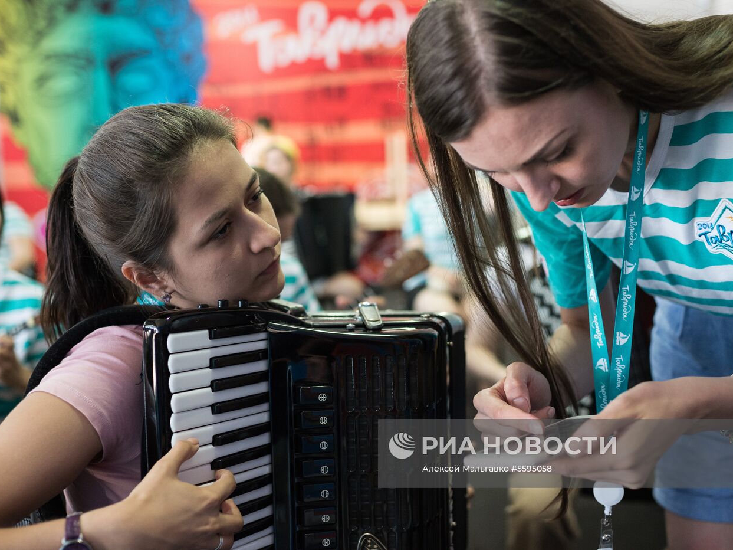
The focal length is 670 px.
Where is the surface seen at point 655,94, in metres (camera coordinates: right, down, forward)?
(0.38, -0.24, 0.88)

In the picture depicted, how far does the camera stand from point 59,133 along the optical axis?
163 inches

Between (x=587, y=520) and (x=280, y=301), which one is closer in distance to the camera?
(x=280, y=301)

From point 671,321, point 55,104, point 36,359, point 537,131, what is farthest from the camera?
point 55,104

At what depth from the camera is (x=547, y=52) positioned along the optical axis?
810 millimetres

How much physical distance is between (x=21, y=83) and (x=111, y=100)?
54 cm

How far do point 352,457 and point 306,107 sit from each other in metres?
3.69

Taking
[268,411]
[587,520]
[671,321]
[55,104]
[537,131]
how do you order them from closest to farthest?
[537,131] < [268,411] < [671,321] < [587,520] < [55,104]

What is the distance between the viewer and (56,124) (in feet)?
13.5

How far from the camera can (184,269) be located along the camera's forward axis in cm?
111

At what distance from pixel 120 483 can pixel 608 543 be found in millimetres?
723

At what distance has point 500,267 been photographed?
1.13 metres

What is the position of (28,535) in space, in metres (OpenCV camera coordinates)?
(-0.44, 0.34, 0.88)

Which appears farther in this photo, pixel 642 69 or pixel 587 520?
pixel 587 520

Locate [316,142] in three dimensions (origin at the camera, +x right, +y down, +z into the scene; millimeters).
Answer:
(-330, -872, 4444)

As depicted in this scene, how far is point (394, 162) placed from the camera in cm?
444

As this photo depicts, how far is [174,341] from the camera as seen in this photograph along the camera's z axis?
92 cm

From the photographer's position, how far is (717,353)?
1.21m

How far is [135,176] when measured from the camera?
107cm

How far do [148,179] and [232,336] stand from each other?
0.99 feet

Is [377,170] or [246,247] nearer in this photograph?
[246,247]

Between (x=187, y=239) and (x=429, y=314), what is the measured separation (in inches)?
16.0

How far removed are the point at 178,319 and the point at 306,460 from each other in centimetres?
29
